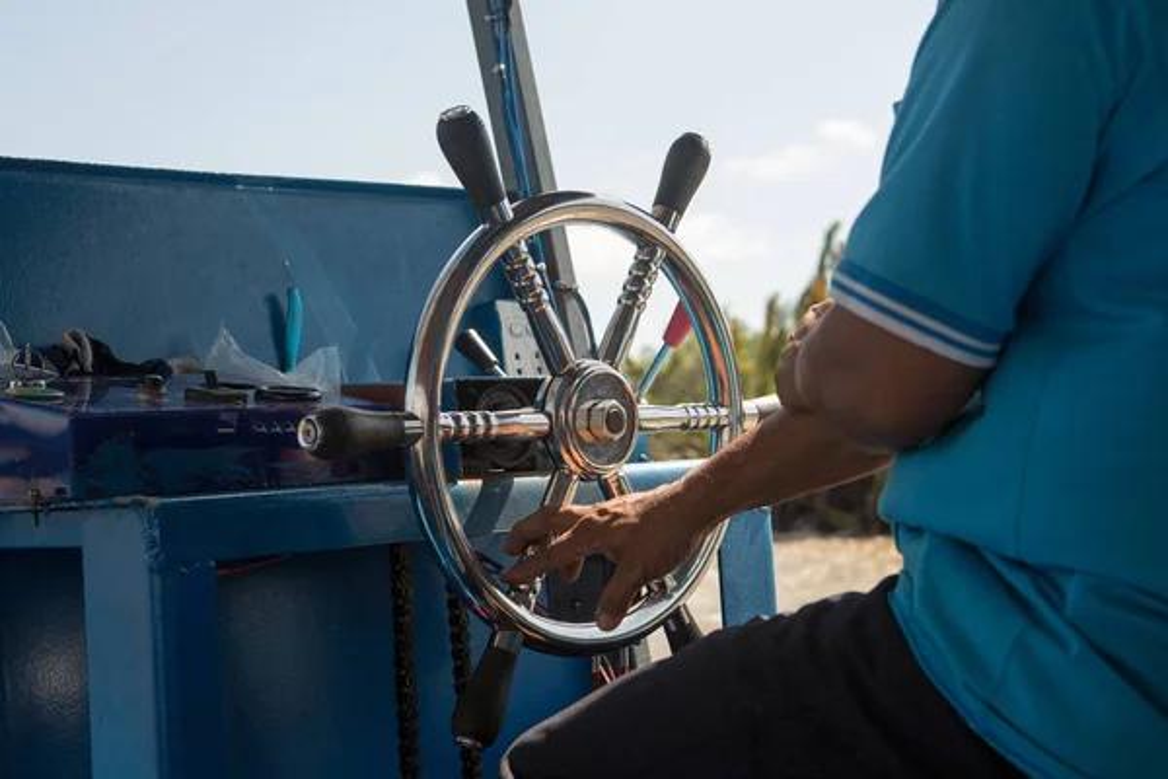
**Question:** Which is the more distant of point [1030, 57] and the chrome steering wheel located at [563, 406]? Answer in a sentence.
**Answer:** The chrome steering wheel located at [563, 406] is deeper.

**Question:** Looking at this photo, is the plastic bag located at [267, 374] farther from the camera than the steering wheel rim located at [431, 408]? (yes/no)
**Answer:** yes

**Question:** When you look at this picture and think about how far things are from the camera, which would you say is nearer, point [1126, 450] or point [217, 252]? Tell me briefly.
**Answer:** Point [1126, 450], I think.

**Question:** How far is the black wheel handle grip located at [351, 433] from me, looking through this camera? Use metres. Tell me briefly.
**Answer:** 2.07 m, roughly.

**Question:** For this image, determine the depth of point [888, 404]. Use metres. Tell me briefly.
**Answer:** Somewhere near 1.85 m.

